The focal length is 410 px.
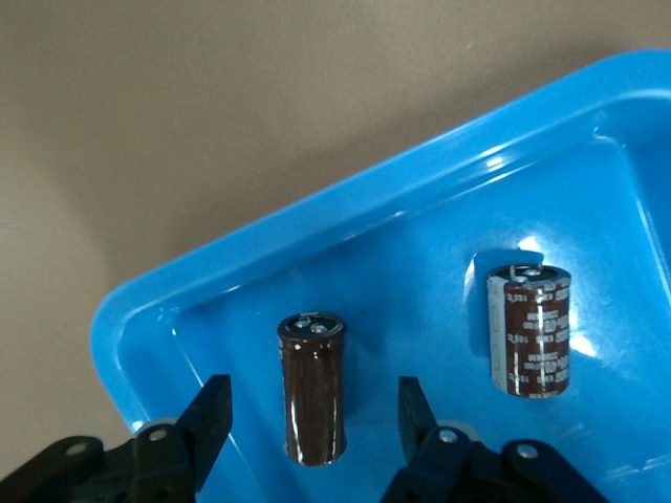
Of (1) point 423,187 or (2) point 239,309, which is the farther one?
(2) point 239,309

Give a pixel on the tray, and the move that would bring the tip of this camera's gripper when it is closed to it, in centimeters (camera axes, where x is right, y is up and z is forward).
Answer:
(346, 210), offset (1.3, 7.9, -1.9)

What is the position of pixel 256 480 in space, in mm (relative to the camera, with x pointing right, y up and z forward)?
(-44, -120, 215)

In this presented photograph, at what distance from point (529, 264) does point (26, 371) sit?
0.270 metres

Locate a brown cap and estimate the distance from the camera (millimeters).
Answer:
(314, 385), 168 millimeters

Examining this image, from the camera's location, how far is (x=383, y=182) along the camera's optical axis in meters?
0.141

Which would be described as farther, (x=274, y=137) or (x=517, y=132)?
(x=274, y=137)

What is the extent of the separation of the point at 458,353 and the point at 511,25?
0.445 feet

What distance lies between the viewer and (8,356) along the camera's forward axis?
228 mm

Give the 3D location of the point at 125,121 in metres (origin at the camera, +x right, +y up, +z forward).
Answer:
(-0.098, 0.062, 0.184)

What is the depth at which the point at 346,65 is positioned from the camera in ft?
0.539

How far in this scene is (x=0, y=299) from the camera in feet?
0.718

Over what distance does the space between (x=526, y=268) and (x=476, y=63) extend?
83mm

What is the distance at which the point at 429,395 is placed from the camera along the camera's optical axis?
19.1 cm

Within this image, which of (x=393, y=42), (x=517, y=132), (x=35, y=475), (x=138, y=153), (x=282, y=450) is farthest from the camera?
(x=282, y=450)

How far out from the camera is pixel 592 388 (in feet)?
0.585

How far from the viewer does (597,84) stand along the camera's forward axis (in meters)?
0.124

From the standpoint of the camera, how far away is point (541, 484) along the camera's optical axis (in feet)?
0.303

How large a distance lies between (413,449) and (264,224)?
9.2 centimetres
